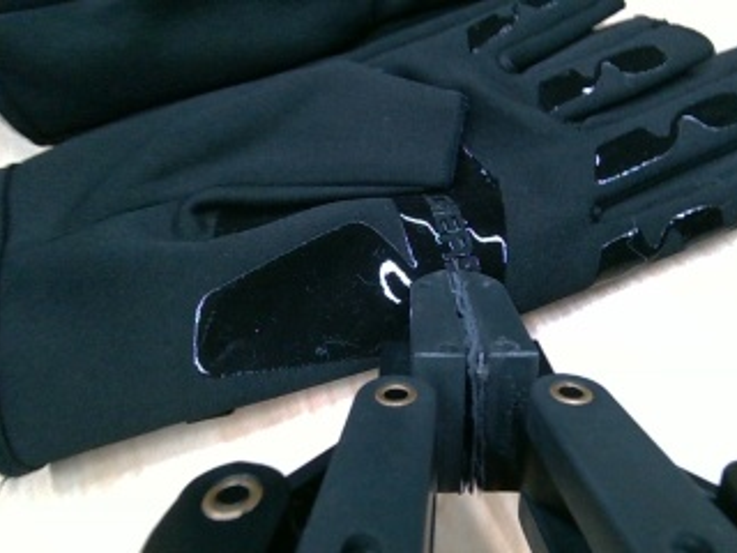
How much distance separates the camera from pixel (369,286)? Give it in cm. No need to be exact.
approximately 12 centimeters
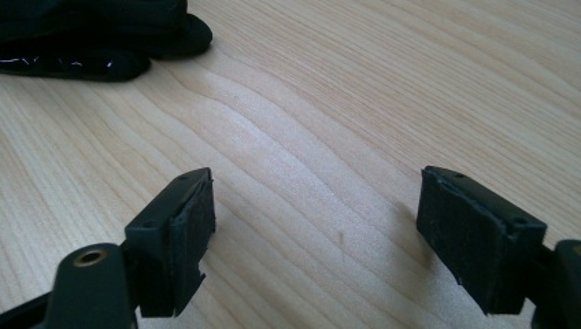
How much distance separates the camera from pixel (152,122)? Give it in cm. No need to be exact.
approximately 13 centimeters
